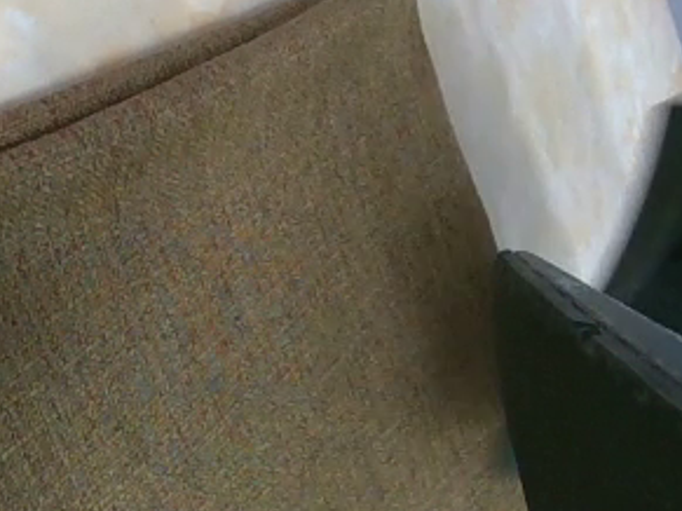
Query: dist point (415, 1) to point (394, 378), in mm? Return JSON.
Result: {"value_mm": 111}
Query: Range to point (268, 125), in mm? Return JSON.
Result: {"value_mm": 230}
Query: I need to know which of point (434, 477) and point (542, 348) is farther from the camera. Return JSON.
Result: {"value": "point (434, 477)"}
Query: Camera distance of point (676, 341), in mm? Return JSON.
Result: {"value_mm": 115}
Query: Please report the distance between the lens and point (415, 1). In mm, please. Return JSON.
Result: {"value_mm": 298}
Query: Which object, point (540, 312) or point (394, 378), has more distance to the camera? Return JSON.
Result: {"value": "point (394, 378)"}
